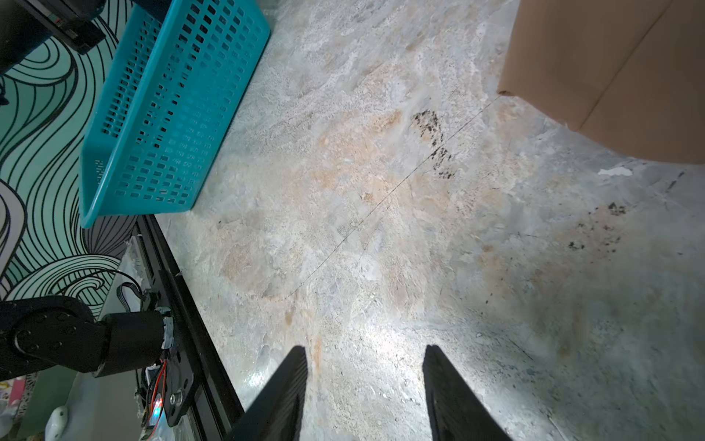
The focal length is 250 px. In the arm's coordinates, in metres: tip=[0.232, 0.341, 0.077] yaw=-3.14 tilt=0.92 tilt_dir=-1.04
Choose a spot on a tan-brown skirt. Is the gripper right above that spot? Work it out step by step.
Tan-brown skirt: at (610, 75)
Where the gripper would land: (419, 338)
Gap right in the picture ≈ 0.110 m
Gap up in the picture ≈ 0.123 m
Picture right, in the arm's axes = (cos(yaw), sin(yaw)) = (cos(-3.14), sin(-3.14)) = (-1.000, -0.002)
Picture up, in the arm's axes = (-sin(yaw), cos(yaw)) = (0.002, -1.000)
Move = gap right * picture right + gap up * picture up = 0.110 * (-1.000, -0.002) + 0.123 * (0.002, -1.000) = (-0.110, -0.123) m
New position = tip + move = (0.232, 0.341) + (-0.110, -0.123) = (0.122, 0.218) m
Length of the move = sqrt((-0.110)^2 + (-0.123)^2) = 0.165 m
Lined up (within 0.02 m)? 0.165 >= 0.02, so no
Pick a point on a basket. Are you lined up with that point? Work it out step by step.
Basket: at (161, 114)
Where the gripper would land: (419, 338)
Gap right in the picture ≈ -0.271 m
Gap up in the picture ≈ 0.213 m
Picture right, in the arm's axes = (cos(yaw), sin(yaw)) = (cos(-3.14), sin(-3.14)) = (-1.000, -0.002)
Picture up, in the arm's axes = (-sin(yaw), cos(yaw)) = (0.002, -1.000)
Move = gap right * picture right + gap up * picture up = -0.271 * (-1.000, -0.002) + 0.213 * (0.002, -1.000) = (0.271, -0.212) m
New position = tip + move = (0.232, 0.341) + (0.271, -0.212) = (0.503, 0.129) m
Length of the move = sqrt(0.271^2 + (-0.212)^2) = 0.344 m
Lined up (within 0.02 m)? 0.344 >= 0.02, so no
